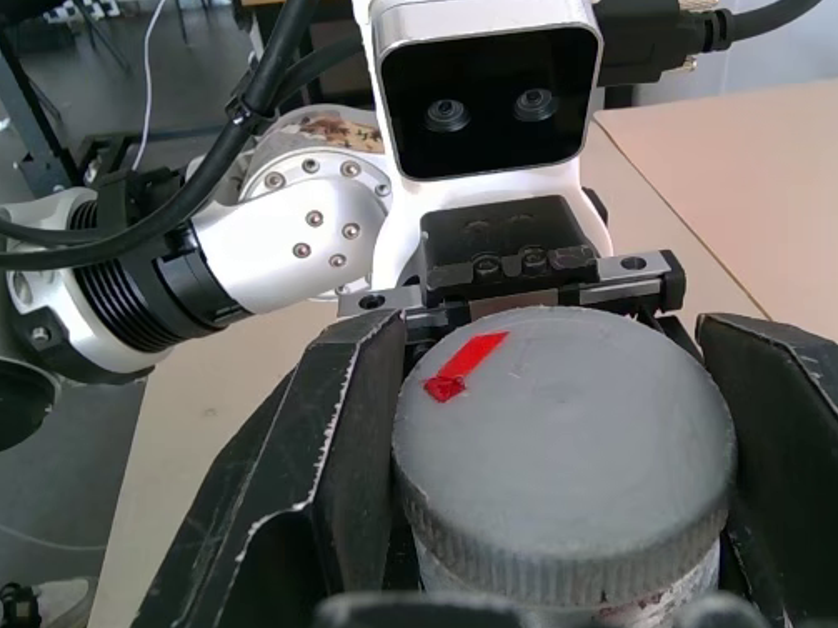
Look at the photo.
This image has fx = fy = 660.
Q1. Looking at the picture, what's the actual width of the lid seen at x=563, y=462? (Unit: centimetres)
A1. 4.3 cm.

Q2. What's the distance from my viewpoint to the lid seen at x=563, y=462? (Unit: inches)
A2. 3.2 in.

